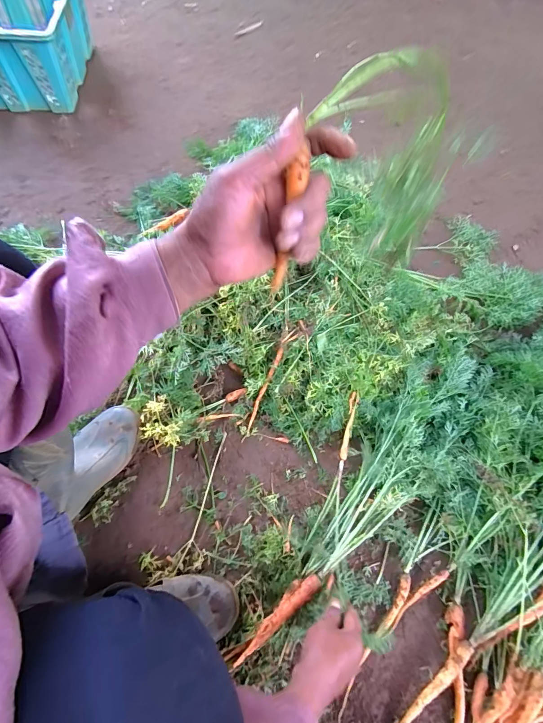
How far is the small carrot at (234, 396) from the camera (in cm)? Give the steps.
Edge pixels: (225, 400), (247, 390)
True size: about 4.8 cm
Apparent size = sqrt((247 - 225)^2 + (400 - 390)^2) = 24 px
Focal length: about 350 px
Distance from the camera = focal length * true size / apparent size = 350 * 4.8 / 24 = 70.0 cm
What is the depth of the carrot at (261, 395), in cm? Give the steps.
Edge pixels: (282, 345), (245, 432)
True size: about 18.2 cm
Apparent size = sqrt((282 - 245)^2 + (432 - 345)^2) = 95 px
Distance from the camera = focal length * true size / apparent size = 350 * 18.2 / 95 = 67.1 cm
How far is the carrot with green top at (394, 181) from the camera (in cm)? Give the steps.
Edge pixels: (416, 47), (391, 264)
True size: about 18.6 cm
Apparent size = sqrt((416 - 391)^2 + (264 - 47)^2) = 218 px
Distance from the camera = focal length * true size / apparent size = 350 * 18.6 / 218 = 29.9 cm
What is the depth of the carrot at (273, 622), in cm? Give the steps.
Edge pixels: (319, 577), (231, 665)
True size: about 18.2 cm
Apparent size = sqrt((319 - 231)^2 + (665 - 577)^2) = 124 px
Distance from the camera = focal length * true size / apparent size = 350 * 18.2 / 124 = 51.4 cm
